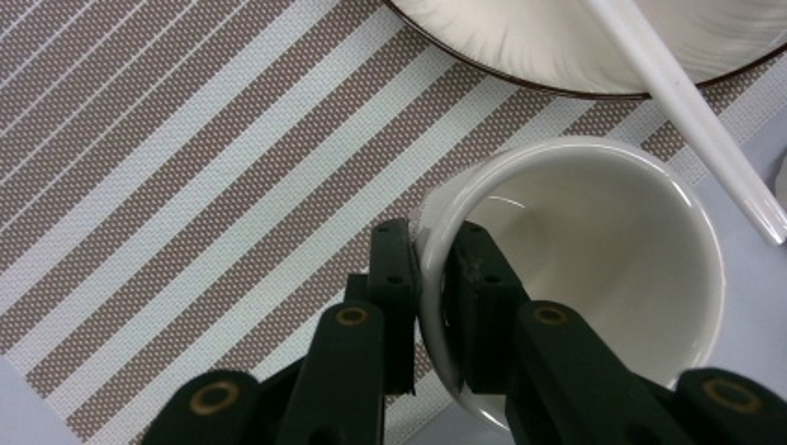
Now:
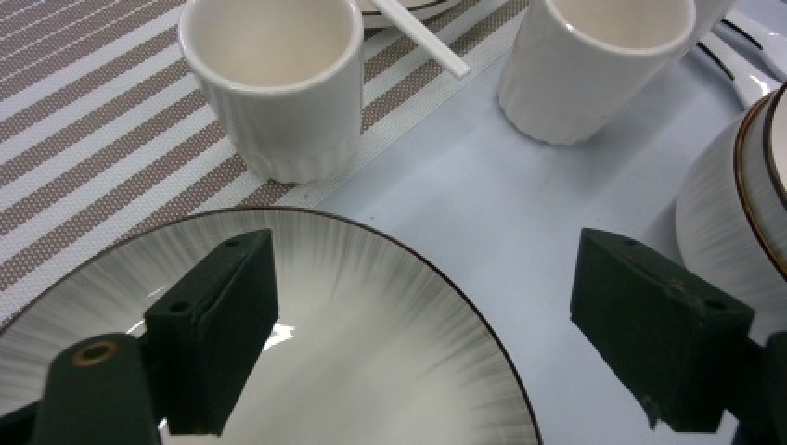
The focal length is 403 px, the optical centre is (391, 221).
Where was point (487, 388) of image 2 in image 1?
out of view
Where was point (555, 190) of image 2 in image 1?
out of view
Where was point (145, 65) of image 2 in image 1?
[257, 130]
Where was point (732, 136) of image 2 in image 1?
out of view
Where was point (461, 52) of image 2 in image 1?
[723, 99]
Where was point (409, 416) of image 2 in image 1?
out of view
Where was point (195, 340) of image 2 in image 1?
on the gripper
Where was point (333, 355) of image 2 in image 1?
out of view
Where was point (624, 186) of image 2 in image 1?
out of view
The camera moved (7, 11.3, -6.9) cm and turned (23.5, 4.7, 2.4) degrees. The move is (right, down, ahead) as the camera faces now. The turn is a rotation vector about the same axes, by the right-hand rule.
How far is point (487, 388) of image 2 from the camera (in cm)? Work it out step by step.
Same point in image 1: out of view, so can't triangulate
Depth ~ 13.8 cm
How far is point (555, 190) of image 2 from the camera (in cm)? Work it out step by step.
Same point in image 1: out of view, so can't triangulate
Depth ~ 20.4 cm
